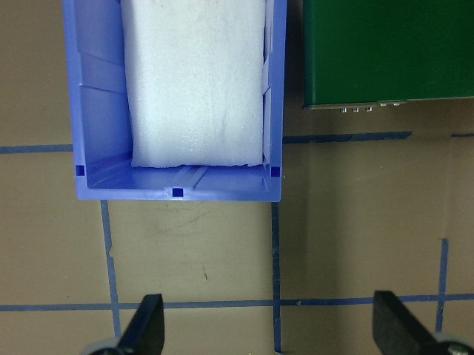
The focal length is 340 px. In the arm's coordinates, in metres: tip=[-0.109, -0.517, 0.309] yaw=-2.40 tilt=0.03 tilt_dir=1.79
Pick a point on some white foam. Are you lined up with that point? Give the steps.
White foam: pixel (195, 51)
Going straight down, the gripper lands at: (252, 189)
Gap right in the image ≈ -0.066 m
Gap up in the image ≈ 0.176 m
Image right, in the arm's axes = (cos(yaw), sin(yaw)) = (cos(-2.40), sin(-2.40)) = (-0.737, -0.675)
Image up, in the arm's axes = (-sin(yaw), cos(yaw)) = (0.675, -0.737)
Move = gap right × image right + gap up × image up = -0.066 × (-0.737, -0.675) + 0.176 × (0.675, -0.737) = (0.167, -0.085) m
New position = tip + move = (-0.109, -0.517) + (0.167, -0.085) = (0.058, -0.602) m
Length of the move = √(0.167² + (-0.085)²) = 0.187 m
Lined up (within 0.02 m)? 0.187 ≥ 0.02, so no
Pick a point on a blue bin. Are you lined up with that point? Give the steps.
Blue bin: pixel (106, 177)
Going straight down, the gripper lands at: (252, 189)
Gap right in the image ≈ -0.159 m
Gap up in the image ≈ 0.033 m
Image right, in the arm's axes = (cos(yaw), sin(yaw)) = (cos(-2.40), sin(-2.40)) = (-0.737, -0.675)
Image up, in the arm's axes = (-sin(yaw), cos(yaw)) = (0.675, -0.737)
Move = gap right × image right + gap up × image up = -0.159 × (-0.737, -0.675) + 0.033 × (0.675, -0.737) = (0.139, 0.083) m
New position = tip + move = (-0.109, -0.517) + (0.139, 0.083) = (0.030, -0.434) m
Length of the move = √(0.139² + 0.083²) = 0.162 m
Lined up (within 0.02 m)? 0.162 ≥ 0.02, so no
